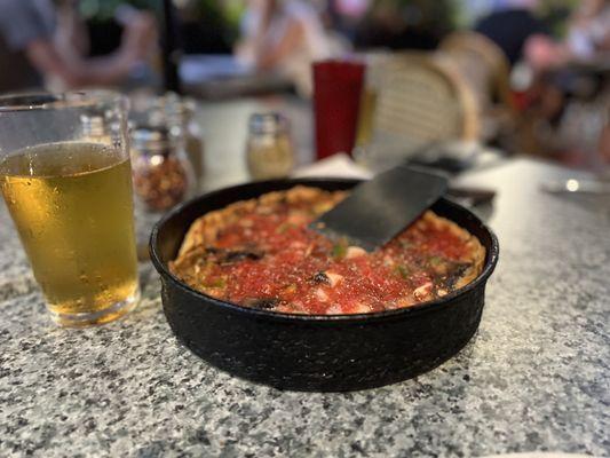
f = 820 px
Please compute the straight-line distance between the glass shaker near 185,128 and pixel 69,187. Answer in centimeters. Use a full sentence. Measured in 3D, the distance from the glass shaker near 185,128 to pixel 69,187 is 30.6 centimeters.
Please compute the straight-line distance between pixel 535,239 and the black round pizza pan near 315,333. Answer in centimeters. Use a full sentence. Measured in 3D, the distance from pixel 535,239 to the black round pizza pan near 315,333 is 33.5 centimeters.
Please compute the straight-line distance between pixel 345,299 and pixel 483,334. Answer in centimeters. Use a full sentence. Measured in 3D, the distance from pixel 345,299 to pixel 483,334 is 11.6 centimeters.
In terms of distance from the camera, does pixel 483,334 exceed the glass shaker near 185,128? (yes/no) No.
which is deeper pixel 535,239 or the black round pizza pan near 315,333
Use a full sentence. Comparing how far pixel 535,239 and the black round pizza pan near 315,333 are from the camera, the farther is pixel 535,239.
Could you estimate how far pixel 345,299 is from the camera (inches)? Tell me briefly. The distance from the camera to pixel 345,299 is 24.2 inches.
